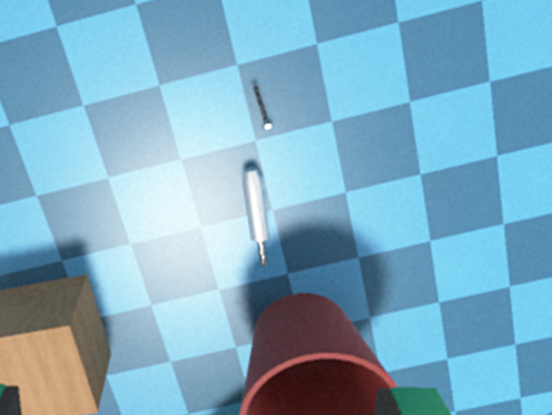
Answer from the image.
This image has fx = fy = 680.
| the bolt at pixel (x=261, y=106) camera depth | 36.3 cm |
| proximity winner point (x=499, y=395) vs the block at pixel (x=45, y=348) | the block at pixel (x=45, y=348) |
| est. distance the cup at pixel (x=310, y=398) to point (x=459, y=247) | 12.5 cm |
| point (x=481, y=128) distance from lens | 38.3 cm |
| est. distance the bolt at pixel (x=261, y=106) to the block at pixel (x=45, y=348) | 17.0 cm |
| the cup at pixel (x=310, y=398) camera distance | 41.3 cm |
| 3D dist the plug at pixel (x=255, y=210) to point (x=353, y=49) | 9.8 cm |
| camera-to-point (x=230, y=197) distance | 38.4 cm |
